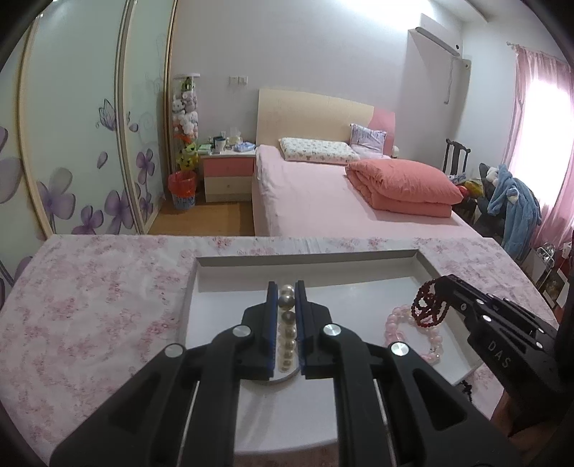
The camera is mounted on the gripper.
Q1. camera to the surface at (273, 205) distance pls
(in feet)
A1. Depth: 3.6 feet.

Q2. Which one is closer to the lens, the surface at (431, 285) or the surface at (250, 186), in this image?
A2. It's the surface at (431, 285).

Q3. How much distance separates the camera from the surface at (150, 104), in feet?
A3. I'd estimate 4.2 feet.

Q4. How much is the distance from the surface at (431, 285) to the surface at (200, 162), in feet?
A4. roughly 6.6 feet

